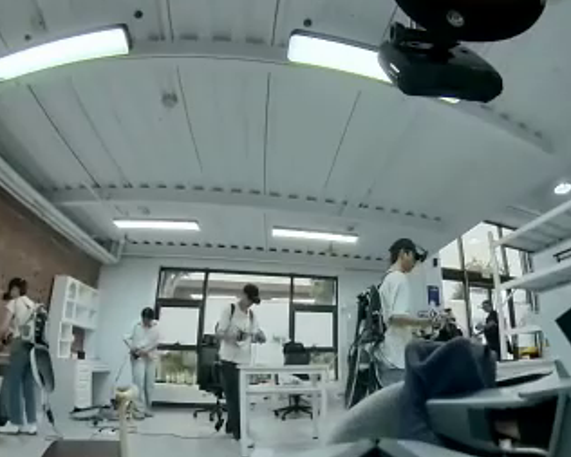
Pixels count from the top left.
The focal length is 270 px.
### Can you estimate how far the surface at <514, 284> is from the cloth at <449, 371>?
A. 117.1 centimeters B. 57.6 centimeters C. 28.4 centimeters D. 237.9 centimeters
D

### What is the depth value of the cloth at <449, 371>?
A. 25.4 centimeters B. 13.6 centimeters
B

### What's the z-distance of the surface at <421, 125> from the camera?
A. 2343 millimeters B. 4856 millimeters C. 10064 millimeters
A

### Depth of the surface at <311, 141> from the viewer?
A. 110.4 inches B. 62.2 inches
A

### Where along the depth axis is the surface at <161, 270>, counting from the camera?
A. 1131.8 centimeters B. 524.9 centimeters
B

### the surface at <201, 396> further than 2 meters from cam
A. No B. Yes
B

